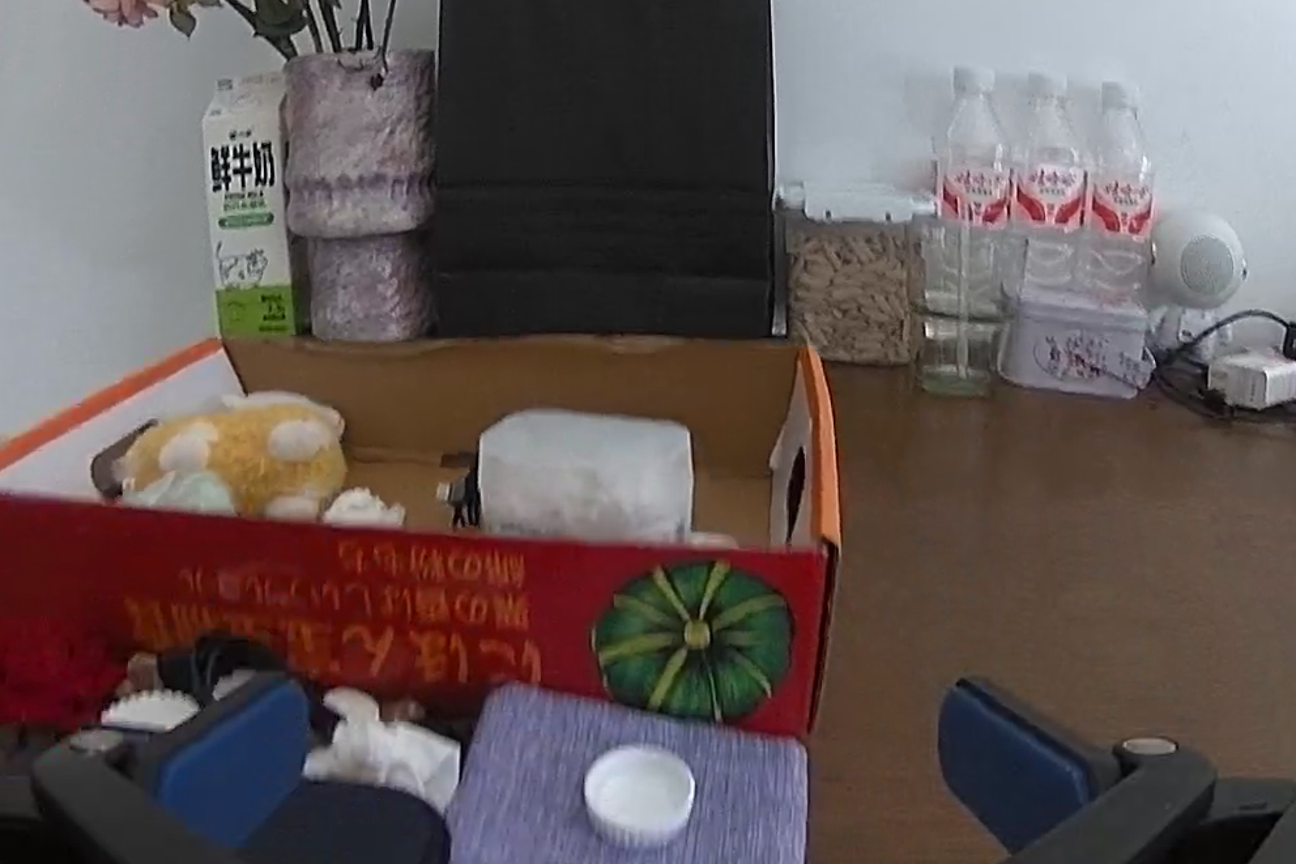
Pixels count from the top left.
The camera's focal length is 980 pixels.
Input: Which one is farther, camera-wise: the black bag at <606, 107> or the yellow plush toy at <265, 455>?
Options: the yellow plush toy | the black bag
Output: the black bag
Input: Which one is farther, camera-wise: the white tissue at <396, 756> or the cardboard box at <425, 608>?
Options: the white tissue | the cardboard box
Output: the cardboard box
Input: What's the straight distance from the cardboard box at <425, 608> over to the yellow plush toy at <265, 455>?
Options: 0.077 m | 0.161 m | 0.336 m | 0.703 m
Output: 0.161 m
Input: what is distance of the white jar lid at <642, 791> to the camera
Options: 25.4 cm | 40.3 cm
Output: 25.4 cm
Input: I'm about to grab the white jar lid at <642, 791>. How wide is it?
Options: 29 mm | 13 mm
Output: 29 mm
